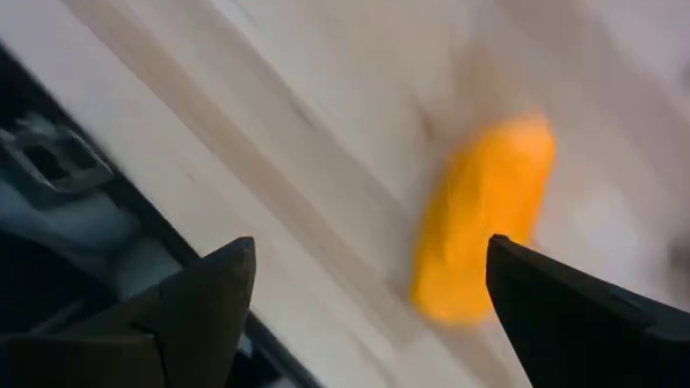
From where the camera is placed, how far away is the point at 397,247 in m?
0.236

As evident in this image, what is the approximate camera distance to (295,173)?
0.799 ft

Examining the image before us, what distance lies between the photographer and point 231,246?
0.320 ft

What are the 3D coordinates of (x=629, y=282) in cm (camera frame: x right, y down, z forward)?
(15.3, 4.7, 20.2)

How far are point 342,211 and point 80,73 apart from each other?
0.220 m

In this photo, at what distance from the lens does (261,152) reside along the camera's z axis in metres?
0.247

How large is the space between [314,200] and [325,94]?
0.067 m

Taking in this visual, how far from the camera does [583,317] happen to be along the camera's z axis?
69mm

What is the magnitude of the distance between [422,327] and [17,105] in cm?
34.8

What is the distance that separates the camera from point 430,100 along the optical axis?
209 mm

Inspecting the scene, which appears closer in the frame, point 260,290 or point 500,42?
point 500,42

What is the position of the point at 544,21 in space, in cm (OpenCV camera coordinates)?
(9.7, -8.4, 18.3)

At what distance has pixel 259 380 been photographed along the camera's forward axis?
29.7 centimetres

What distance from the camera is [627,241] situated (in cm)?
19.7

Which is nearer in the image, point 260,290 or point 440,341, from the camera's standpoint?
point 440,341

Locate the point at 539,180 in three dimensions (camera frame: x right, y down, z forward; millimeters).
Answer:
(89, -6, 172)

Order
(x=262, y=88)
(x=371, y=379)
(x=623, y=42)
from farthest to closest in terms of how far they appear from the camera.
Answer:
(x=371, y=379)
(x=262, y=88)
(x=623, y=42)

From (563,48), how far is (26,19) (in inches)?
14.16

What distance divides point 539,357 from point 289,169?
0.614ft

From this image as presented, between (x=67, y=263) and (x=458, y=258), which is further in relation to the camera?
(x=67, y=263)

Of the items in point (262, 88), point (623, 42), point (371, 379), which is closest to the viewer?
point (623, 42)

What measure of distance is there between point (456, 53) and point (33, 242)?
0.330m

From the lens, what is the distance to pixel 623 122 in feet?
0.605
